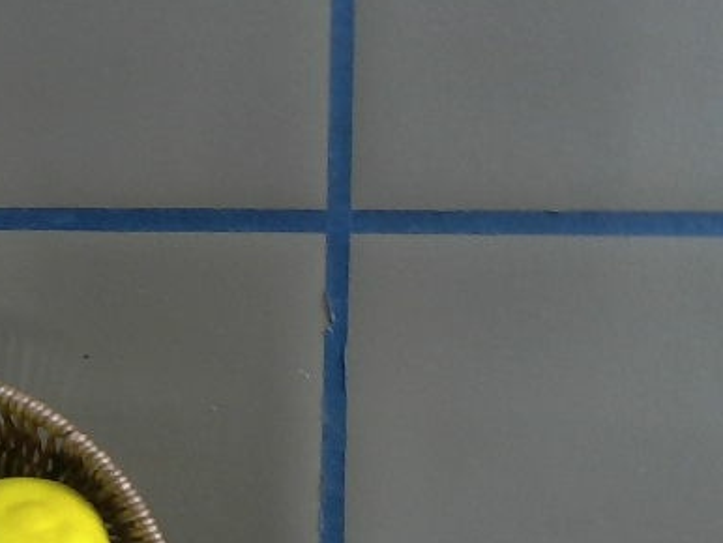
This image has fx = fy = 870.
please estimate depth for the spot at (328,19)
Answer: 371 millimetres
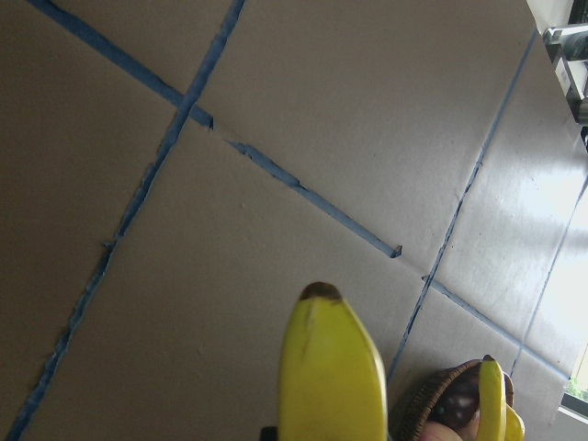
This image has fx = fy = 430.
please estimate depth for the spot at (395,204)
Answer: 486 millimetres
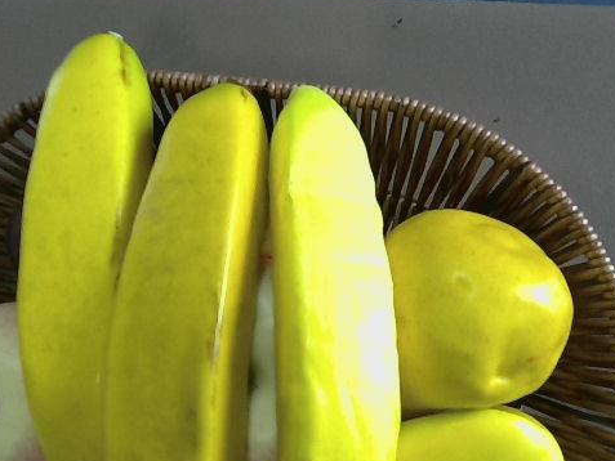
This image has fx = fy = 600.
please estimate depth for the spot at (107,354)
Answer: 184 millimetres
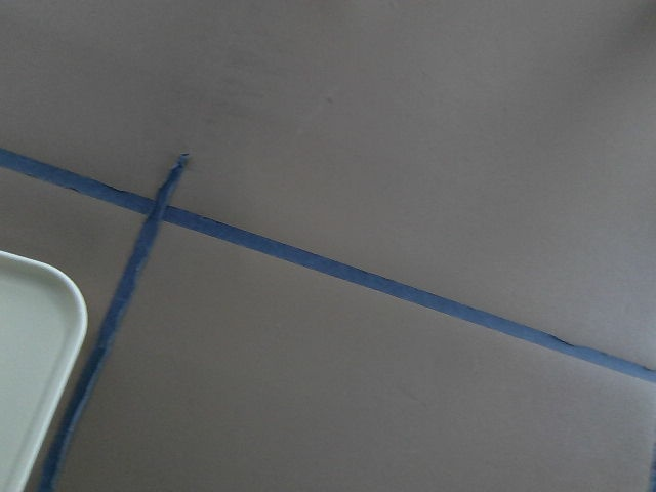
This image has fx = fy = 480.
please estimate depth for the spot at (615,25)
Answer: 408 millimetres
